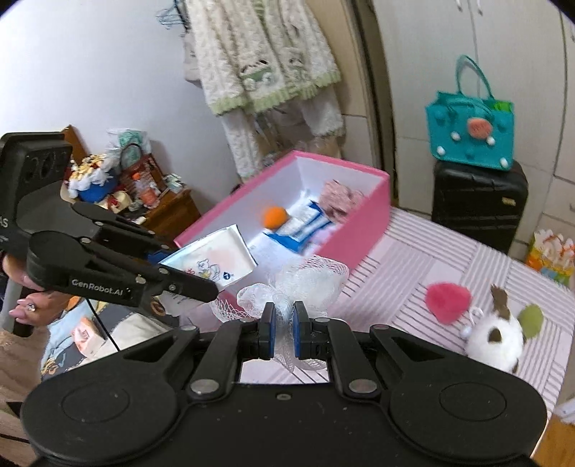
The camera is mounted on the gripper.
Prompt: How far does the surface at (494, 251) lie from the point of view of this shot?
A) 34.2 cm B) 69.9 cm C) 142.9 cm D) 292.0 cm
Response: A

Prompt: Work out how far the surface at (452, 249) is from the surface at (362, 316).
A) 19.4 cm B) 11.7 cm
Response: A

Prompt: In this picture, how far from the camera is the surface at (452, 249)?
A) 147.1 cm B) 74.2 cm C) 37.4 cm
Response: C

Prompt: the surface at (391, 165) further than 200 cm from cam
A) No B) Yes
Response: A

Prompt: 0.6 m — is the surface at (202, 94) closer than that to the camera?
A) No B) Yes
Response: A

